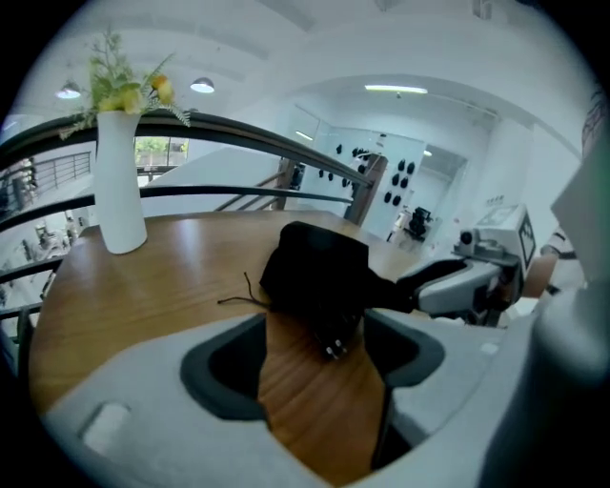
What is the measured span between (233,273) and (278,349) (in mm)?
145

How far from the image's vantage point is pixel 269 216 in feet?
1.621

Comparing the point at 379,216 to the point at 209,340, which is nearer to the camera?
the point at 209,340

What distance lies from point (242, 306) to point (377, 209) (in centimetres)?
351.8

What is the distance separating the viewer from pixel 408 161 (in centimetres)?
250.9

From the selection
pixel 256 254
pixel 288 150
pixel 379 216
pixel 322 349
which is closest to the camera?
pixel 322 349

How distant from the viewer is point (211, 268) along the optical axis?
0.217 meters

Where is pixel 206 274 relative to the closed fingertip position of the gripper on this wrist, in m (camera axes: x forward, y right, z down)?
(0.093, -0.183, -0.001)

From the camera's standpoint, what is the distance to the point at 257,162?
182.4 centimetres

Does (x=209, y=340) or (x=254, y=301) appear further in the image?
(x=254, y=301)

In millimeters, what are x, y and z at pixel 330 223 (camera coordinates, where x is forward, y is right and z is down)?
(643, 83, -86)

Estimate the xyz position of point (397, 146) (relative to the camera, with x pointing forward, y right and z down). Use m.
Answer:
(2.550, 1.899, -2.131)

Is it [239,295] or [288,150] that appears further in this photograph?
[288,150]

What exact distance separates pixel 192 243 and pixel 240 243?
0.344 feet

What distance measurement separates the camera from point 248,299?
0.190 meters

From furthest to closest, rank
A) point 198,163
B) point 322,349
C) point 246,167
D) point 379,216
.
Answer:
point 379,216, point 246,167, point 198,163, point 322,349

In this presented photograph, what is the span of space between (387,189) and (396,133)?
1.308 metres

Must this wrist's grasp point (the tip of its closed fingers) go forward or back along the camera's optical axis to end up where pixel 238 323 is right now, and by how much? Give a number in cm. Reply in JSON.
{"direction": "back", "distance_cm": 4.5}

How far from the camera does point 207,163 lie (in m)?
1.347

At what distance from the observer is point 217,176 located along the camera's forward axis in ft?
4.874

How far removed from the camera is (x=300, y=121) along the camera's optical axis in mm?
2853

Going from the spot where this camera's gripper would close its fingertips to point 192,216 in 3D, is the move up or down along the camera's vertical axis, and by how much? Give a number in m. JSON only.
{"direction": "up", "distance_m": 0.126}

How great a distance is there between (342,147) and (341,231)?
3694 mm

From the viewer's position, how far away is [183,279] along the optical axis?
0.177 metres

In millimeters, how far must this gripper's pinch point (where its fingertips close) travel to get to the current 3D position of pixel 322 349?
93

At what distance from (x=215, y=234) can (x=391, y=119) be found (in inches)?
159.04

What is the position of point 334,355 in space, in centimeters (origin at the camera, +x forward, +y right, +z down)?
(13.8, 2.5, 12.9)
